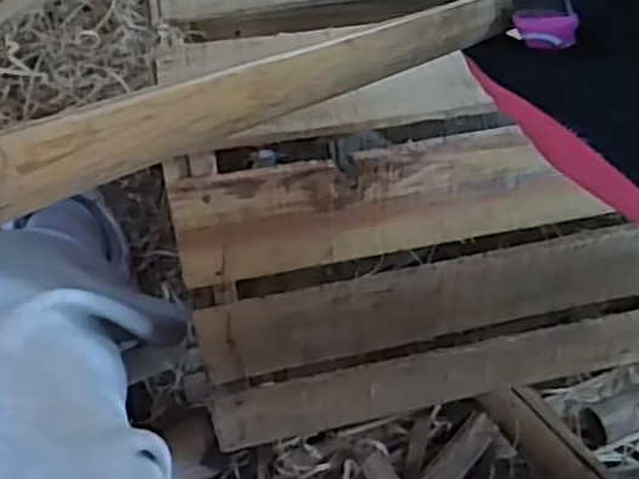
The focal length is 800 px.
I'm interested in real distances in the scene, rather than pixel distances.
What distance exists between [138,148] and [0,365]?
0.548 ft

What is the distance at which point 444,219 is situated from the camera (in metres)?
0.506

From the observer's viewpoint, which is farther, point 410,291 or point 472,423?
point 472,423

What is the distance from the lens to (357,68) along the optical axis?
0.250 meters

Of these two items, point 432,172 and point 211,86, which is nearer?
point 211,86

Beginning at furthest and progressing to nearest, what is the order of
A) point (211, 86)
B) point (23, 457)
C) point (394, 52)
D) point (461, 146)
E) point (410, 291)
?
point (410, 291) → point (461, 146) → point (23, 457) → point (394, 52) → point (211, 86)

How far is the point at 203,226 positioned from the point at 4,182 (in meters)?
0.290

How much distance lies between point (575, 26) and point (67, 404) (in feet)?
0.820

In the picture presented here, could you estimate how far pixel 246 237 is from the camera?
48.0cm

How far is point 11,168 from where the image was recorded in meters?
0.172

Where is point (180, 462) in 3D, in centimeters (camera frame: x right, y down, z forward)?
(-12.0, 19.2, 72.7)

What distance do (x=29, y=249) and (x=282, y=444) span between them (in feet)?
1.012

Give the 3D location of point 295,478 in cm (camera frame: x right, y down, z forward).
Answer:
(-2.0, 20.5, 72.1)

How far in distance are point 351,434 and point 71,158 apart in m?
0.608

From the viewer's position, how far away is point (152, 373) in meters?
0.785

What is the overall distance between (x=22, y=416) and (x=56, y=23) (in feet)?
2.462

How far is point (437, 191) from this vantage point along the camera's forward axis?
1.577 feet

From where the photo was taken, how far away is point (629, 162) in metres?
0.305

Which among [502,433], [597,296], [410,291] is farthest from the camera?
[502,433]

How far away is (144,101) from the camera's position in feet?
0.628

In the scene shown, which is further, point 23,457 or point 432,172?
point 432,172

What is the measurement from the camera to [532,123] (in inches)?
12.64

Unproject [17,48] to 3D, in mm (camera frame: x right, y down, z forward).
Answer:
(-359, -230, 943)
